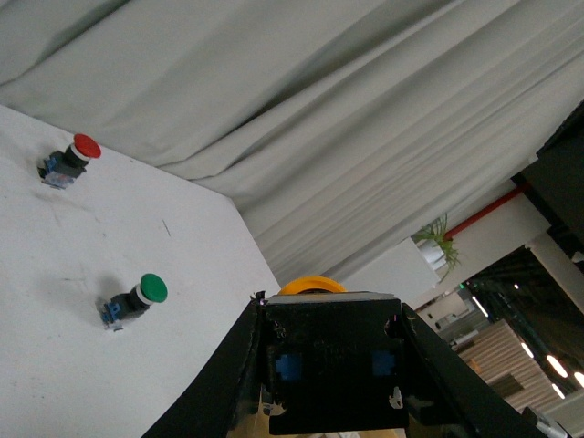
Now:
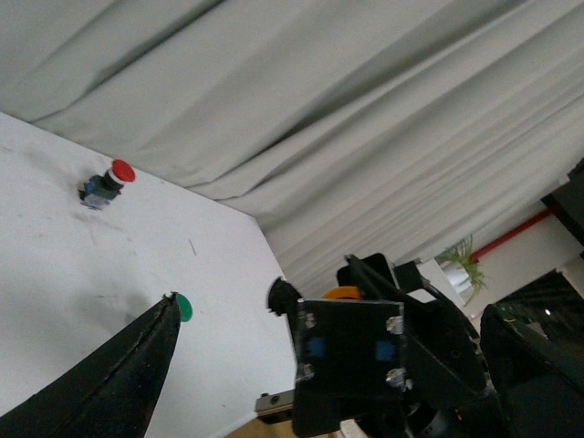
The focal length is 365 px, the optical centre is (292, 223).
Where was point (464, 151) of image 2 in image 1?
[439, 128]
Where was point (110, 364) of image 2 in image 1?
on the gripper
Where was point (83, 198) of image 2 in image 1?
[44, 176]
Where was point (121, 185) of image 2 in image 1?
[86, 162]
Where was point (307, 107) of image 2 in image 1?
[282, 80]
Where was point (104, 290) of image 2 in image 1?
[71, 273]
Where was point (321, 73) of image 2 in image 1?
[297, 44]
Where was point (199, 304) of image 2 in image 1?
[175, 285]
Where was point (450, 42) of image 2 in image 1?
[427, 13]
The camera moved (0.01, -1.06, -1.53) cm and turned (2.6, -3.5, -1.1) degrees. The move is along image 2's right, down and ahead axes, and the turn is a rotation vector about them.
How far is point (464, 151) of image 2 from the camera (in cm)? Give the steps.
In image 1: (439, 128)
Lens distortion: small
With the camera's turn undone = (439, 128) rotated by (-2.6, 3.5, 1.1) degrees = (466, 146)
Disparity in y = 146 − 151 = -5 px, too small to triangulate
Depth by eye ≈ 112.6 cm
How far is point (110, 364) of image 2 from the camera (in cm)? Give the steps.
In image 1: it moves with the camera, so can't triangulate
Depth by eye ≈ 7.2 cm
